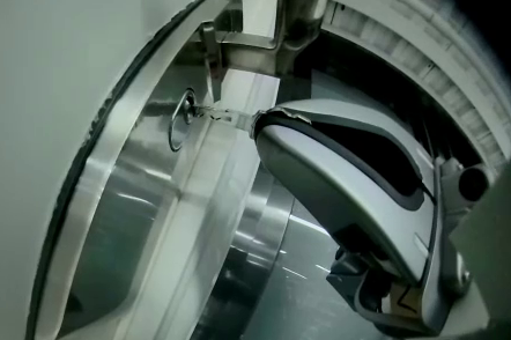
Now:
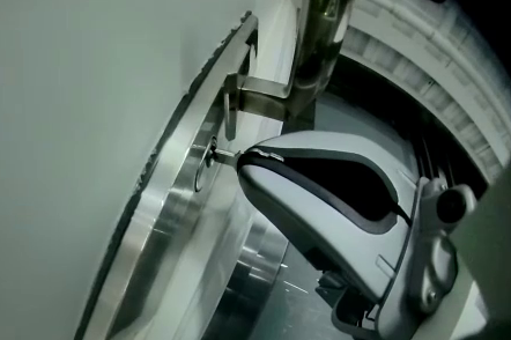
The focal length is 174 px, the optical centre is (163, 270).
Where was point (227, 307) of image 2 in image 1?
[224, 293]
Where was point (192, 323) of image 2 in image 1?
[183, 308]
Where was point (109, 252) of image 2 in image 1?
[56, 219]
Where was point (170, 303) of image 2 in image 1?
[154, 287]
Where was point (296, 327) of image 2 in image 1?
[296, 313]
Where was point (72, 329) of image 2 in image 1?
[21, 316]
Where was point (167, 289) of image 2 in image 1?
[149, 272]
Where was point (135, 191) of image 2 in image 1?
[87, 143]
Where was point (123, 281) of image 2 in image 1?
[74, 255]
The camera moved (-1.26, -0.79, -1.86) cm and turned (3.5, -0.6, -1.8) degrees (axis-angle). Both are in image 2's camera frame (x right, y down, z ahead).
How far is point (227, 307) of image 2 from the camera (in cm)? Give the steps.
Match in image 1: (224, 293)
Lens distortion: small
Without the rotation = (224, 293) rotated by (-3.5, 0.6, 1.8) degrees = (226, 306)
Parallax in x = 226 − 227 = -1 px, too small to triangulate
Depth by eye ≈ 51.8 cm
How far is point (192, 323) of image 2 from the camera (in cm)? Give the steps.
Match in image 1: (183, 308)
Lens distortion: small
Without the rotation = (183, 308) rotated by (-3.5, 0.6, 1.8) degrees = (184, 320)
Parallax in x = 184 − 192 = -8 px, too small to triangulate
Depth by eye ≈ 18.2 cm
